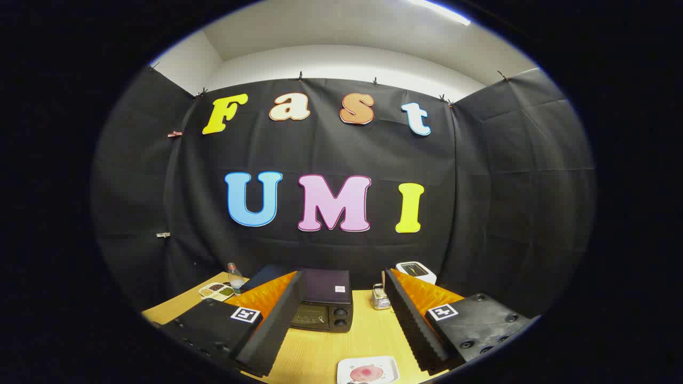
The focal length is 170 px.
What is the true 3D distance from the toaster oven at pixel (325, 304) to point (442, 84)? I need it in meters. 1.945 m
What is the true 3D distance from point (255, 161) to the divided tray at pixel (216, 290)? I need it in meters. 0.789 m
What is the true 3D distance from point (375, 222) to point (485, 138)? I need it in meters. 0.986 m
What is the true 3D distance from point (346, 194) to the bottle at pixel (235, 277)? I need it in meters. 0.674 m
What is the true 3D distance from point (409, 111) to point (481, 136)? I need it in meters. 0.543 m
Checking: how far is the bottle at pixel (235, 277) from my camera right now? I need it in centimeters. 47.2 cm
